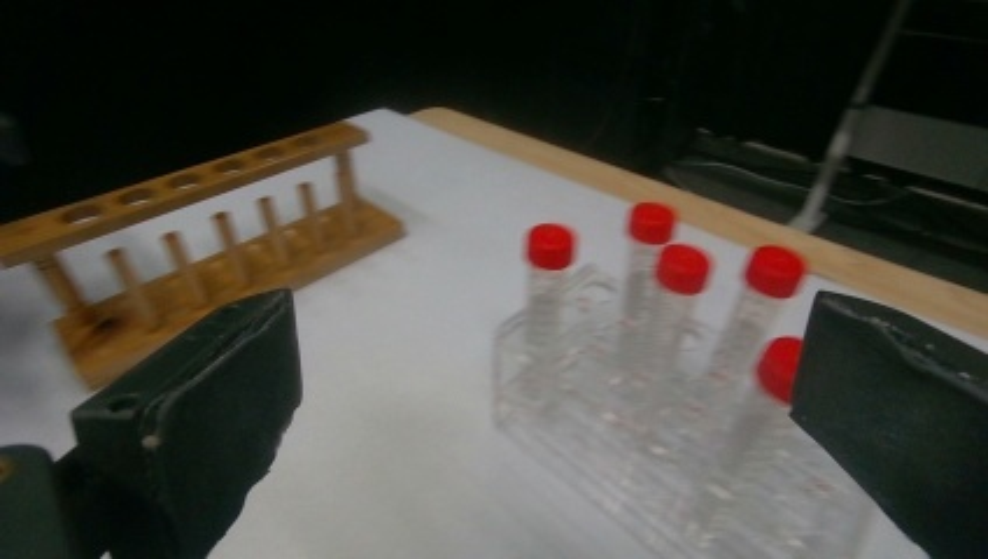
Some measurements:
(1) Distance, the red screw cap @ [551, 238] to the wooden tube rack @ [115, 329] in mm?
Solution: 294
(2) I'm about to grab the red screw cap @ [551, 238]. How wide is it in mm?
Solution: 17
